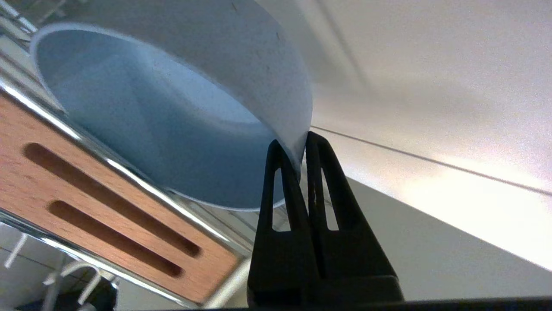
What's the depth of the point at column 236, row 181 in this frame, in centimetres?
About 18.2 cm.

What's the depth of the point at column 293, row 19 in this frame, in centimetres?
About 30.4 cm.

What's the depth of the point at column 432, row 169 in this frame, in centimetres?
About 34.8 cm.

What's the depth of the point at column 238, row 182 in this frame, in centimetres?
About 18.1 cm.

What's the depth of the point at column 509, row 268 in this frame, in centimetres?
About 19.6 cm.

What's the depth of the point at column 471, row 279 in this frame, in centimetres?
About 20.4 cm.

